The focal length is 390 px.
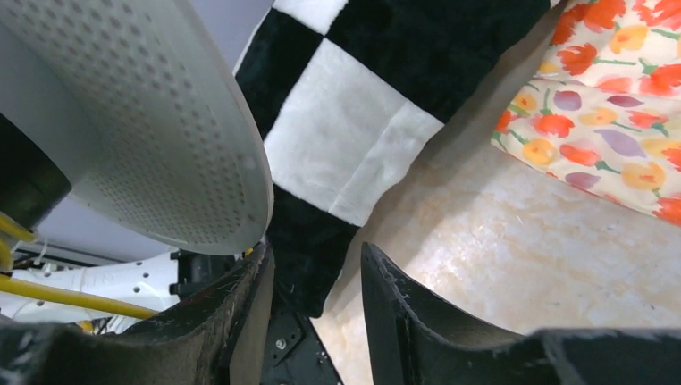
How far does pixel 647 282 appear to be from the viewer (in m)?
0.305

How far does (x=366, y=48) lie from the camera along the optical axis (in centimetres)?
36.2

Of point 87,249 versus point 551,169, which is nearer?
point 551,169

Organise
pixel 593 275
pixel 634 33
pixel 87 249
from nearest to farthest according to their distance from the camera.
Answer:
pixel 593 275, pixel 634 33, pixel 87 249

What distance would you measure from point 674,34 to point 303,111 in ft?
1.088

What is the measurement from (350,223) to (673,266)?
0.271 m

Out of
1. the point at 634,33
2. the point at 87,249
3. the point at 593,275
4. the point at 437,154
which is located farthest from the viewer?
the point at 87,249

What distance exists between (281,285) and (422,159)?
0.230m

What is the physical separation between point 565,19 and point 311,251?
356 millimetres

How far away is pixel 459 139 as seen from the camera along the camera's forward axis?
18.01 inches

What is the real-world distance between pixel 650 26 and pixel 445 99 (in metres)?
0.191

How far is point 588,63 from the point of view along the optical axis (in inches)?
15.02

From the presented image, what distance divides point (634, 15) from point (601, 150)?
138 mm

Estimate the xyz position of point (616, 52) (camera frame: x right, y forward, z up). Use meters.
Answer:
(0.259, 0.370, 0.132)

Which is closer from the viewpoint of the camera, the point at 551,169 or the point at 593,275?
the point at 593,275

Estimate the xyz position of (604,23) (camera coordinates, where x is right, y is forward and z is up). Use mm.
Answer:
(255, 380, 163)

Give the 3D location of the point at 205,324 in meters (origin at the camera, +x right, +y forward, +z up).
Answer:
(-0.026, 0.072, -0.025)

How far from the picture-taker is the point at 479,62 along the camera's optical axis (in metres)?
0.367

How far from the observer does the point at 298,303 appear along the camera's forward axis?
0.456 meters

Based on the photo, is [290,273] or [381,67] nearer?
[381,67]

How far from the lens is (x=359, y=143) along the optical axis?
385mm

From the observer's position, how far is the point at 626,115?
1.132 ft

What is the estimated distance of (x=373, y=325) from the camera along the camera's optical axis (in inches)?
4.61
